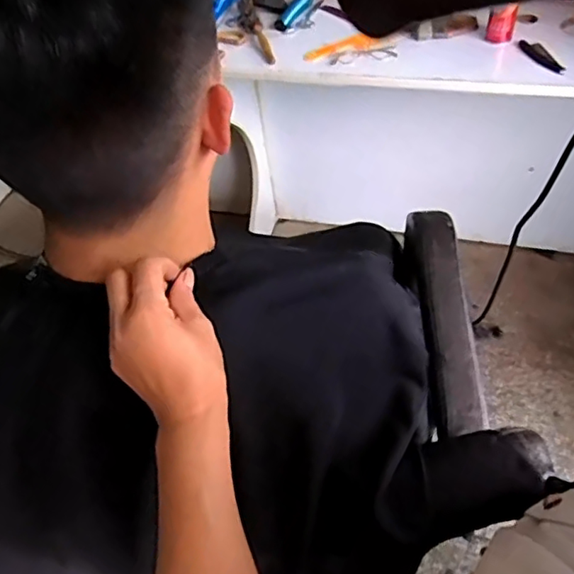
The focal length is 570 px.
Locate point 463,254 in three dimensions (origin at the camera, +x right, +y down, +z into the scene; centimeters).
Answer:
(54.5, -10.3, 173.6)

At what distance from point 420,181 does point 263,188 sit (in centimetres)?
49.2

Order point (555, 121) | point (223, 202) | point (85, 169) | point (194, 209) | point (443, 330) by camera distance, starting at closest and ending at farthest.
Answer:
point (85, 169) → point (194, 209) → point (443, 330) → point (555, 121) → point (223, 202)

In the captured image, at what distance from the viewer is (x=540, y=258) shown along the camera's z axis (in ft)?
5.574

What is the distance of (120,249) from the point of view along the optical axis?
0.421 m

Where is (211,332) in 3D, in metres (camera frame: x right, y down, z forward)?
(-0.052, 0.031, 0.395)

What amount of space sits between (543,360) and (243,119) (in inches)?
42.57

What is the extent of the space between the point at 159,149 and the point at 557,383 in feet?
4.574

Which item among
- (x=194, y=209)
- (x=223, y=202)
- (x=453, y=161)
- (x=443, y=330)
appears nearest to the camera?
(x=194, y=209)

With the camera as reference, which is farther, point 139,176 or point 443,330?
point 443,330

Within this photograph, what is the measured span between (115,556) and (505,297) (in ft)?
4.581

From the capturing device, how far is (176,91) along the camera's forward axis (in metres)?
0.347

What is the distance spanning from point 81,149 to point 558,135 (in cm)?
140.6

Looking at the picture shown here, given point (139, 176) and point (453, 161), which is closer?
point (139, 176)

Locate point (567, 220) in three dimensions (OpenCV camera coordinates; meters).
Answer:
(0.819, -0.195, 1.635)

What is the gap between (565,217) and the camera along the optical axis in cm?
163.4

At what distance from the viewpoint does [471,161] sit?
161.1cm

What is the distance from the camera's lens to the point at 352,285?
0.492 meters

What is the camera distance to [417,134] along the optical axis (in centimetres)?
158.1

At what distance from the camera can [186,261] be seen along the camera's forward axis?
44.6 cm

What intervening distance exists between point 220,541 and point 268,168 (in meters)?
1.530

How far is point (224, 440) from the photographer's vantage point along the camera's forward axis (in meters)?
0.369

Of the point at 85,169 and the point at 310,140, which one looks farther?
the point at 310,140
